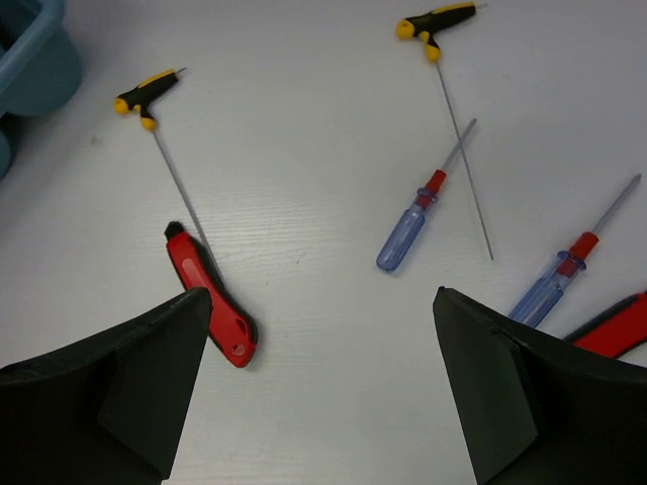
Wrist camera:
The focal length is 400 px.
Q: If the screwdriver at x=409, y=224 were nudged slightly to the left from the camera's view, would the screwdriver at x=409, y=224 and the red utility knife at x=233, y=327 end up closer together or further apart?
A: closer together
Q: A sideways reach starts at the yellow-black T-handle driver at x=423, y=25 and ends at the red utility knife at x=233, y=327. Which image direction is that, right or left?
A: left
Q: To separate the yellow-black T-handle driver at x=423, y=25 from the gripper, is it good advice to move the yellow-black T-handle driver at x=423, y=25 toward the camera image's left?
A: no
